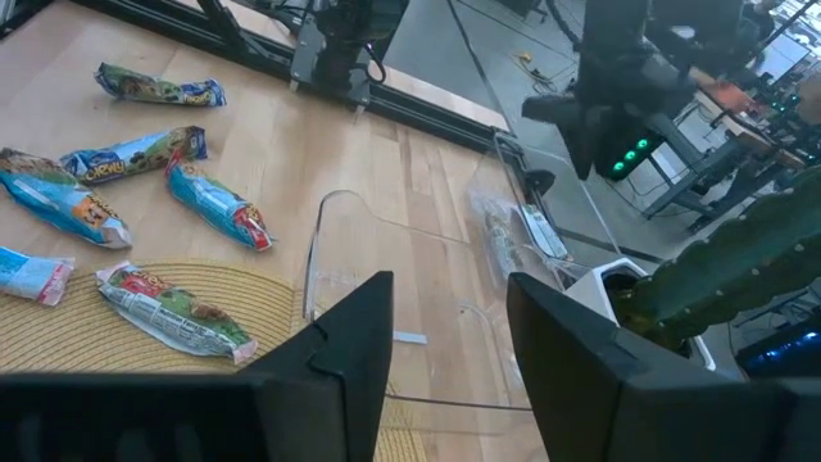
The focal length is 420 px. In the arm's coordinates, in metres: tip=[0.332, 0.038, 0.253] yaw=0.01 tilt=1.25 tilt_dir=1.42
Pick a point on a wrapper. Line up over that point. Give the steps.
Wrapper: at (46, 190)
Where the gripper would land: below the image
Error right in the image ≈ -0.228 m
Error up in the image ≈ 0.198 m
Image right, in the arm's axes = (cos(yaw), sin(yaw)) = (cos(0.01), sin(0.01)) = (1.000, 0.010)
Image up, in the arm's axes = (-sin(yaw), cos(yaw)) = (-0.010, 1.000)
Move = error right * image right + error up * image up = -0.228 * (1.000, 0.010) + 0.198 * (-0.010, 1.000) = (-0.230, 0.196) m
New position = tip + move = (0.332, 0.038) + (-0.230, 0.196) = (0.102, 0.234) m
Length of the move = sqrt((-0.230)^2 + 0.196^2) = 0.302 m
Lined up before moving (within 0.02 m)? 0.302 >= 0.02, so no
